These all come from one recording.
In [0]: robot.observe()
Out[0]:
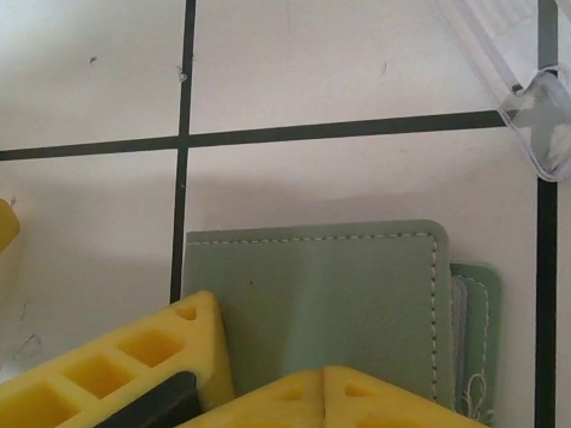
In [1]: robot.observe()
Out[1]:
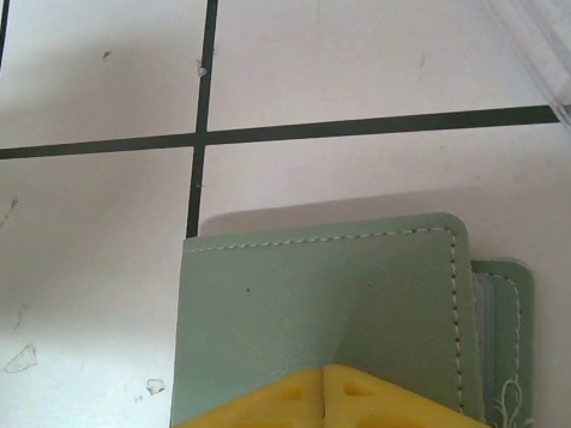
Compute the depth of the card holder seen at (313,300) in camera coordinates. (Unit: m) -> 0.115 metres
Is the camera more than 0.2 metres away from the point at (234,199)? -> No
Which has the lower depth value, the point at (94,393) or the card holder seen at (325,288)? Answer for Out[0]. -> The point at (94,393)
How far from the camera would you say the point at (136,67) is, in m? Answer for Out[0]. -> 0.158 metres
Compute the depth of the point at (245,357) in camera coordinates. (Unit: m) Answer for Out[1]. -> 0.121 metres
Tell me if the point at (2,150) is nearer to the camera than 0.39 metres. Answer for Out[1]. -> Yes
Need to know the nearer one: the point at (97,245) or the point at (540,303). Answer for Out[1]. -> The point at (540,303)
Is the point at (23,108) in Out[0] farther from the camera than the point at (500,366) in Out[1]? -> Yes
